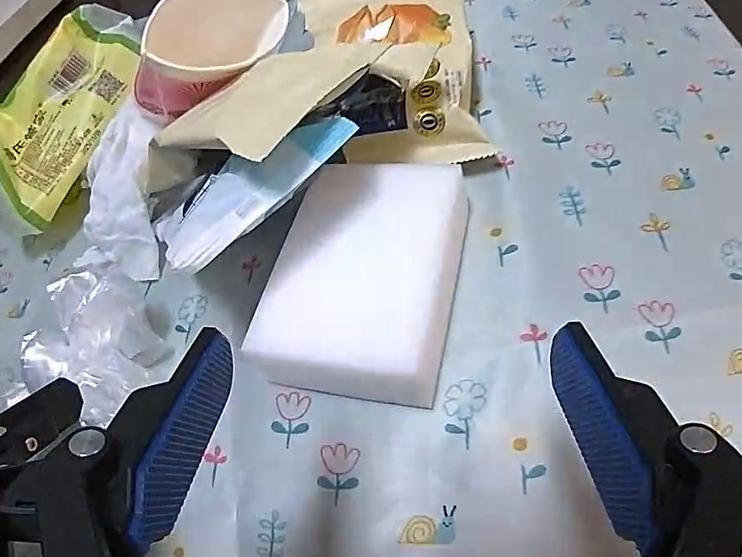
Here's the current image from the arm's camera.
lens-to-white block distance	19 centimetres
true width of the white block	7 centimetres
